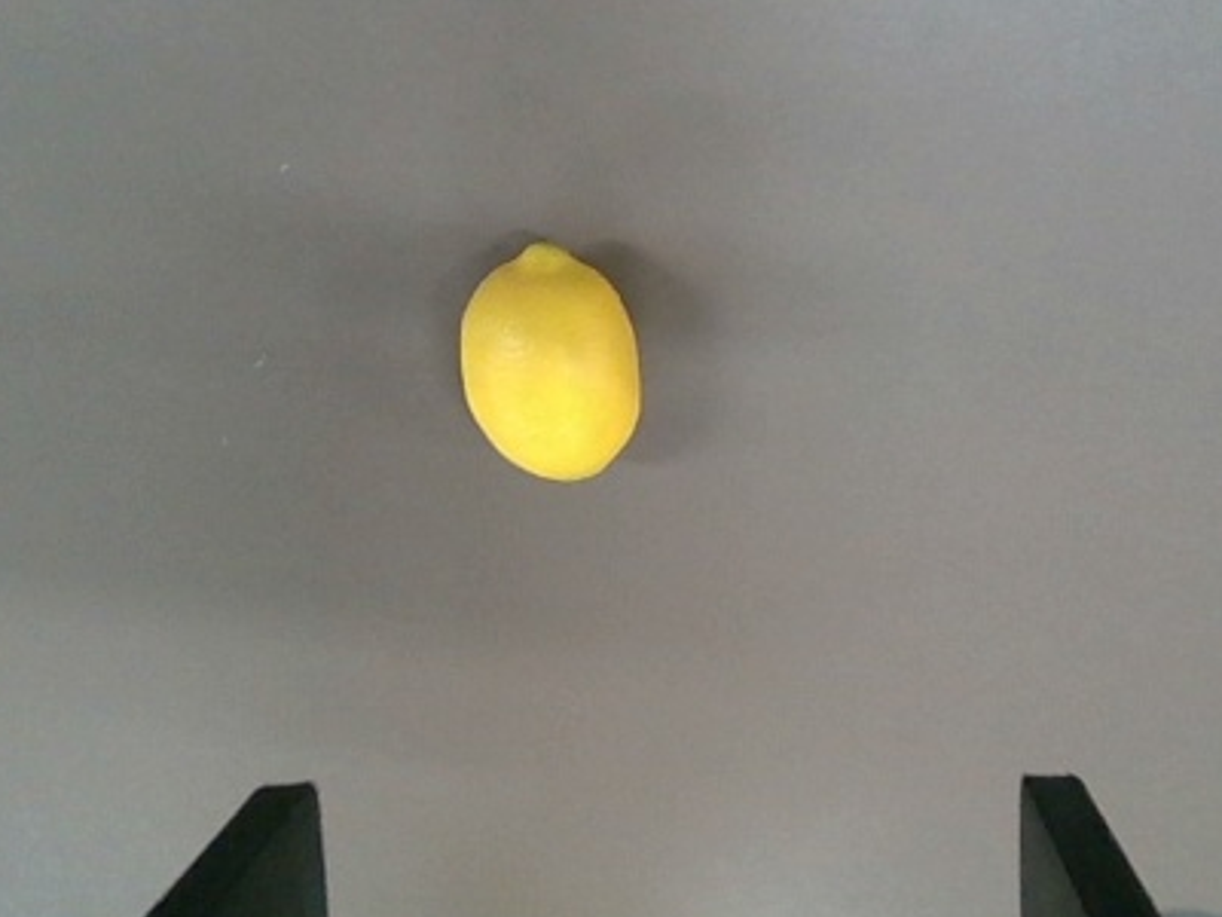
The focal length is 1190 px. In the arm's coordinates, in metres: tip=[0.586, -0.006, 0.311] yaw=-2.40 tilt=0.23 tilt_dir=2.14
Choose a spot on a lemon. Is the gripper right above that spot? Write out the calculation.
Lemon: pixel (548, 349)
Going straight down, the gripper lands at: (743, 251)
Offset right in the picture ≈ -0.067 m
Offset up in the picture ≈ -0.021 m
Picture right, in the arm's axes = (cos(yaw), sin(yaw)) = (cos(-2.40), sin(-2.40)) = (-0.737, -0.675)
Picture up, in the arm's axes = (-sin(yaw), cos(yaw)) = (0.675, -0.737)
Move = offset right * picture right + offset up * picture up = -0.067 * (-0.737, -0.675) + (-0.021) * (0.675, -0.737) = (0.035, 0.061) m
Target = tip + move = (0.586, -0.006) + (0.035, 0.061) = (0.621, 0.055) m
Length of the move = sqrt(0.035^2 + 0.061^2) = 0.070 m
Lined up (within 0.02 m)? 0.070 >= 0.02, so no
